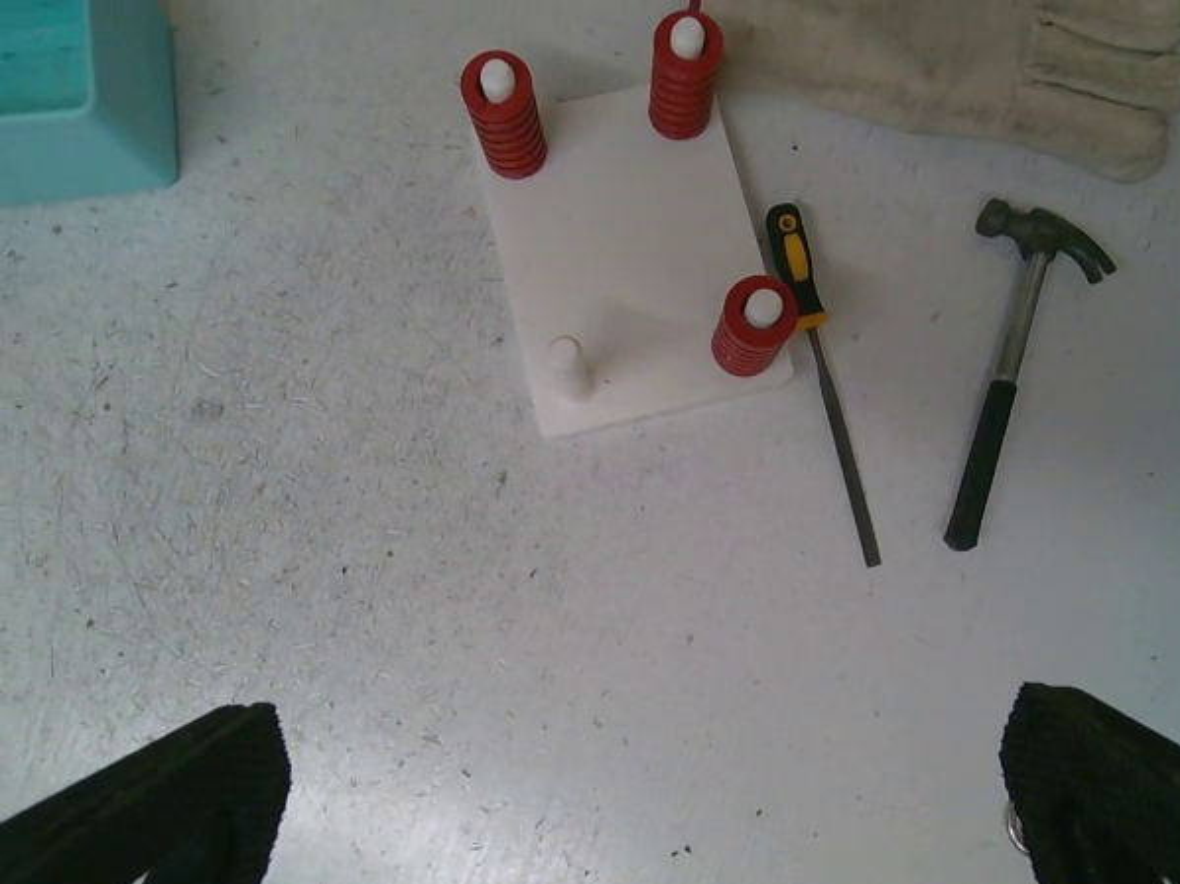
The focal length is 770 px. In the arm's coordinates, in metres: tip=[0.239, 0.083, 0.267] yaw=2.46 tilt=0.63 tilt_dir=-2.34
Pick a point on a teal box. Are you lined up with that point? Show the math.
Teal box: at (121, 136)
Spot straight below the gripper: (608, 634)
Offset right in the image ~ -0.219 m
Offset up in the image ~ 0.222 m
Image right, in the arm's axes = (cos(yaw), sin(yaw)) = (cos(2.46), sin(2.46)) = (-0.777, 0.630)
Image up, in the arm's axes = (-sin(yaw), cos(yaw)) = (-0.630, -0.777)
Move = offset right * image right + offset up * image up = -0.219 * (-0.777, 0.630) + 0.222 * (-0.630, -0.777) = (0.030, -0.310) m
Goal = tip + move = (0.239, 0.083) + (0.030, -0.310) = (0.269, -0.227) m
Distance to move = sqrt(0.030**2 + (-0.310)**2) = 0.311 m
Lined up (within 0.02 m)? 0.311 >= 0.02, so no
